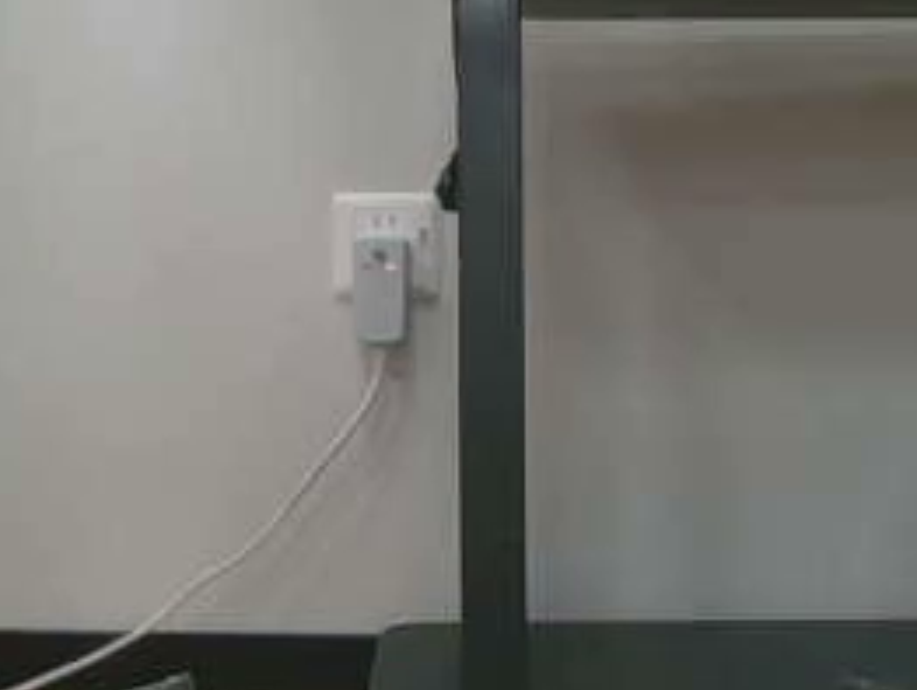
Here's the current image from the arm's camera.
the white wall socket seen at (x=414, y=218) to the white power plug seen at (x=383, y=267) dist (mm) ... 54
